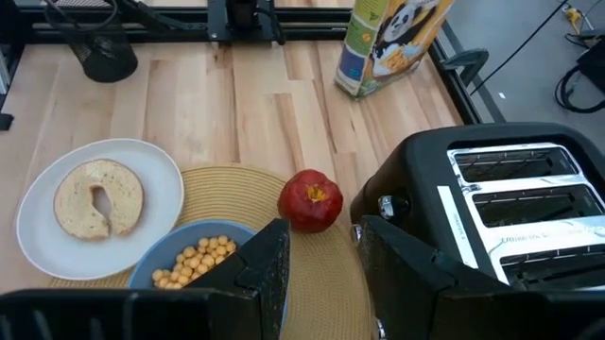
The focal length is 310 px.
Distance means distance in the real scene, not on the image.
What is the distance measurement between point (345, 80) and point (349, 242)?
26.5cm

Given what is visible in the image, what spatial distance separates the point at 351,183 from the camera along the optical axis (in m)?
0.45

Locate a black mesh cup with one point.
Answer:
(108, 57)

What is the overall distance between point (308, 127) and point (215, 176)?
6.59 inches

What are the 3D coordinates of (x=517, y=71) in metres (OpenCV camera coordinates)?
(1.418, -0.656, 1.964)

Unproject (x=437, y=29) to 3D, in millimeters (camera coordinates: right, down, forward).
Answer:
(232, -240, 511)

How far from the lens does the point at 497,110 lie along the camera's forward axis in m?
1.77

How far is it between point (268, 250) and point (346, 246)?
0.35 metres

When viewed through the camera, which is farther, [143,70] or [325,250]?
[143,70]

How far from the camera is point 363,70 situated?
1.552 feet

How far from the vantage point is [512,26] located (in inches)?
86.31

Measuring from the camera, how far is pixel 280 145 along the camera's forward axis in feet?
1.54

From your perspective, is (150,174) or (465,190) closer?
(465,190)

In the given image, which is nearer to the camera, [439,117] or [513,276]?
[513,276]

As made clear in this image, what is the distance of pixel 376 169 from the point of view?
47.1 cm

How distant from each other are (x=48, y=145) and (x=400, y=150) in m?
0.47

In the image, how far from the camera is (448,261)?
7.0cm

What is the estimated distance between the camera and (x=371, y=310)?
37.1 centimetres

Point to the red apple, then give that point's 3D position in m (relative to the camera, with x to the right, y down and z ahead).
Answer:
(310,200), at (0.012, 0.032, 0.344)
